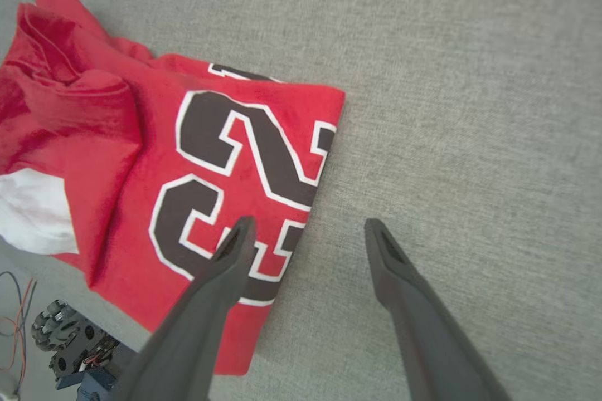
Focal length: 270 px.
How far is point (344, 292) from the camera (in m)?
0.134
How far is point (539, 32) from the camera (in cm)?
10.8
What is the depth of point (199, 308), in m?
0.068
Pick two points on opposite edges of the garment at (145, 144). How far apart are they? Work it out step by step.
Actual size ≈ 13.9 cm
Edges: (95, 291), (176, 55)
Apparent size = √((176 − 95)² + (291 − 55)²) = 250 px
